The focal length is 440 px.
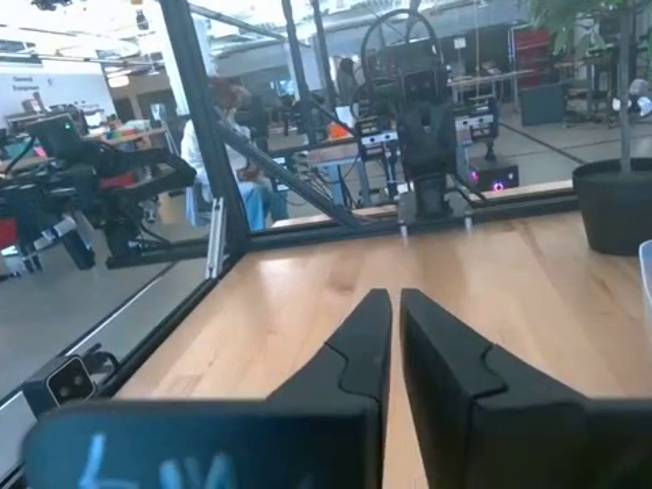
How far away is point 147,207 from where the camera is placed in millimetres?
892

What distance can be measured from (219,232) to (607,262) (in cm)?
59.0

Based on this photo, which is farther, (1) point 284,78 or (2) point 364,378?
(1) point 284,78

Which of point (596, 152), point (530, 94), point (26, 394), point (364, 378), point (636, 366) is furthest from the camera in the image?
point (530, 94)

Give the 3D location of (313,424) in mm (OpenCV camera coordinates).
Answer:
(-1, 14, 34)

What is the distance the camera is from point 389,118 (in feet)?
1.974

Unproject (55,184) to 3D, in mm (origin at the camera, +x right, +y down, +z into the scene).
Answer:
(-431, -96, 725)

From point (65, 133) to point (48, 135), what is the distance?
2.6cm

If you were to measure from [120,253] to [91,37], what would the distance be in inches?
178.23

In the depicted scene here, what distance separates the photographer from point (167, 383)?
459 millimetres

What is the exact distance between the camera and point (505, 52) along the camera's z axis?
3.812m

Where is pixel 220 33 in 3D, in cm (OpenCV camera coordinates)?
(-79.1, -159.8, 337.3)

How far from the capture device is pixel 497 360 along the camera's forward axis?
0.068 meters

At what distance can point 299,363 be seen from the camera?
0.445m

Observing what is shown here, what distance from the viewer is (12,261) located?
177.77 inches

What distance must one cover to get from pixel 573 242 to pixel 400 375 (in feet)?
1.180

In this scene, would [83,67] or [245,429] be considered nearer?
[245,429]

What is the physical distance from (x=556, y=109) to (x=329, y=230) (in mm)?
4033

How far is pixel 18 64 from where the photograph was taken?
13.958 ft

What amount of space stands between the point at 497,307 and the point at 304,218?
0.490m

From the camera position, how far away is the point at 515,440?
0.049 meters

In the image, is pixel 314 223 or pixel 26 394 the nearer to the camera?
pixel 26 394

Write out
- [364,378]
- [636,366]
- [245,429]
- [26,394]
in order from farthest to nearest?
[26,394]
[636,366]
[364,378]
[245,429]
